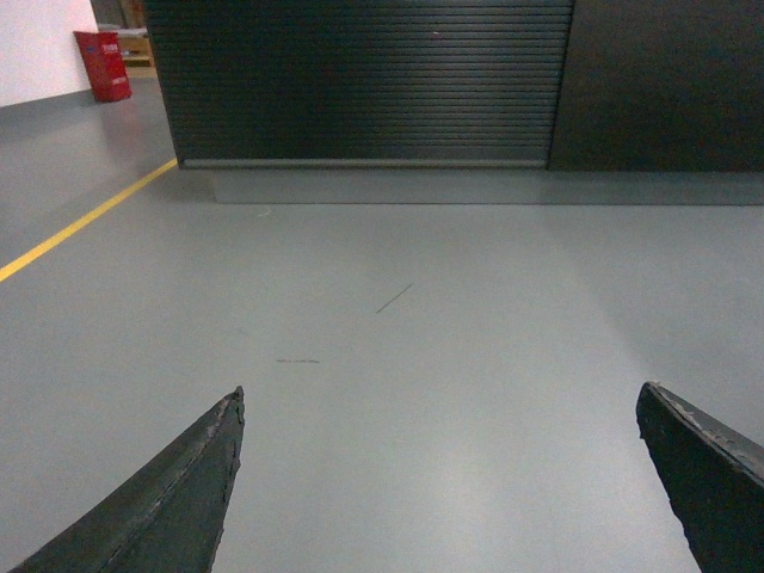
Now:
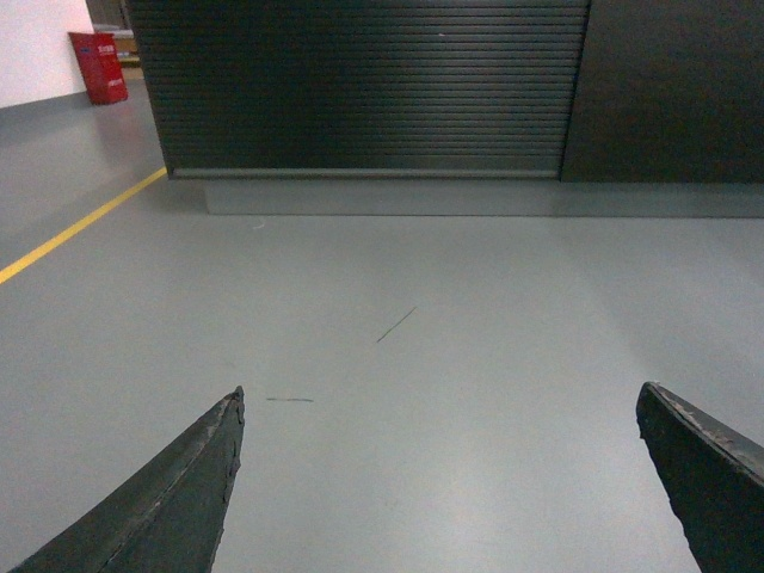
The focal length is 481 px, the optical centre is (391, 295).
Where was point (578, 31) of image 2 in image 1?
[563, 29]
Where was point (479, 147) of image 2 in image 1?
[472, 138]
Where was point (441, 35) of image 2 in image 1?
[436, 32]
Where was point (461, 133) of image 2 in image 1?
[455, 125]
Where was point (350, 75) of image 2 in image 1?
[350, 71]
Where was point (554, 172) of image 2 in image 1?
[542, 162]
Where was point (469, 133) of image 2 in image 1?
[463, 125]
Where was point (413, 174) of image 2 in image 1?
[410, 165]
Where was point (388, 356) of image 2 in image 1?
[387, 327]
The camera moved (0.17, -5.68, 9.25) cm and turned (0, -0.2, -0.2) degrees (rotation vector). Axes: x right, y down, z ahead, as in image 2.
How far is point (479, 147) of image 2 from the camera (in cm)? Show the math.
Same point in image 1: (472, 138)
Lens distortion: small
Corrected for the turn = (472, 138) rotated by (0, 0.2, 0.2) degrees = (474, 138)
Parallax in y = 138 - 147 = -9 px, too small to triangulate
Depth ~ 155.4 cm
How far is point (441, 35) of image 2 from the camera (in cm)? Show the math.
Same point in image 1: (436, 32)
Lens distortion: small
Corrected for the turn = (436, 32) rotated by (0, 0.2, 0.2) degrees = (439, 32)
Parallax in y = 32 - 35 = -3 px, too small to triangulate
Depth ~ 139.6 cm
